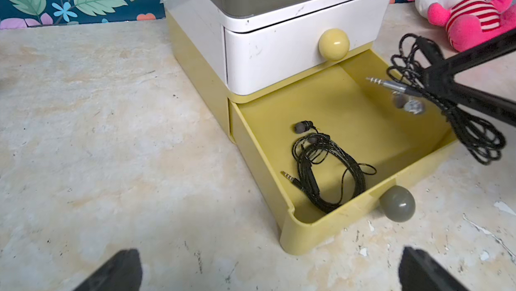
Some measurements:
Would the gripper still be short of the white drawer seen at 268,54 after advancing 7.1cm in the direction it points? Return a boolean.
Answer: true
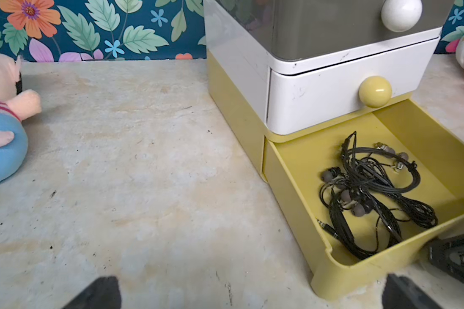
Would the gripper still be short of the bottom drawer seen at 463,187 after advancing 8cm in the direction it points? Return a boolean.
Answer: true
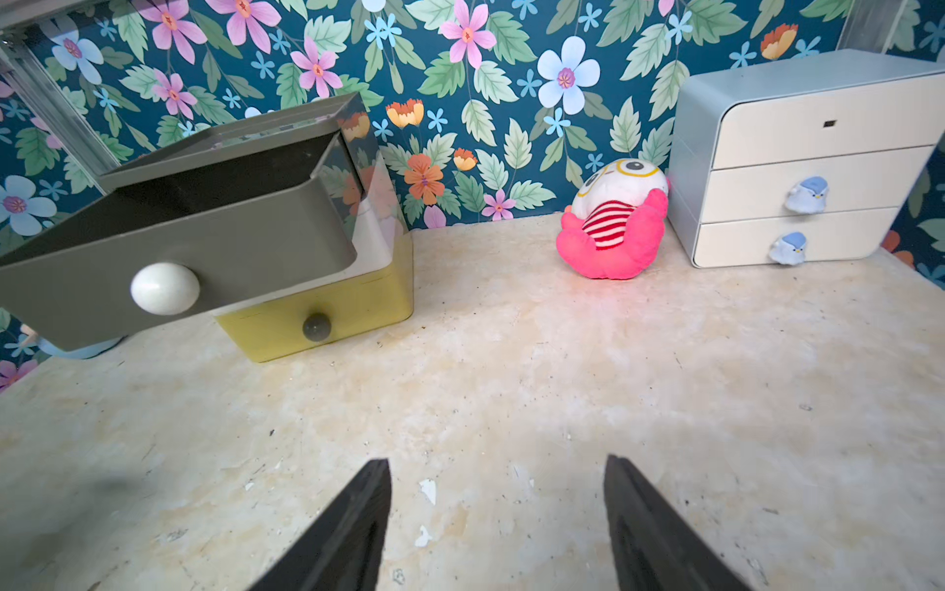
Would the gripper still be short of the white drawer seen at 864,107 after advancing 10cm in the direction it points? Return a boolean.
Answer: true
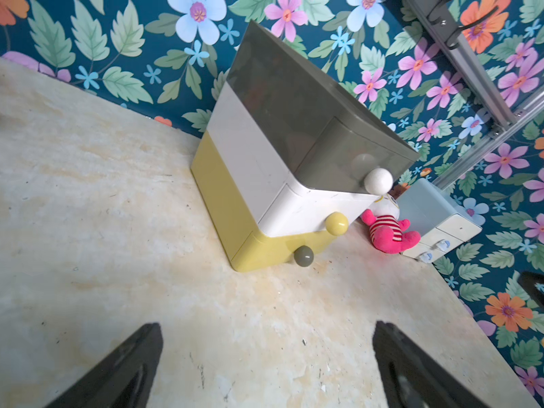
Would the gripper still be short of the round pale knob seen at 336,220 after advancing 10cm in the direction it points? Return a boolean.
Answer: true
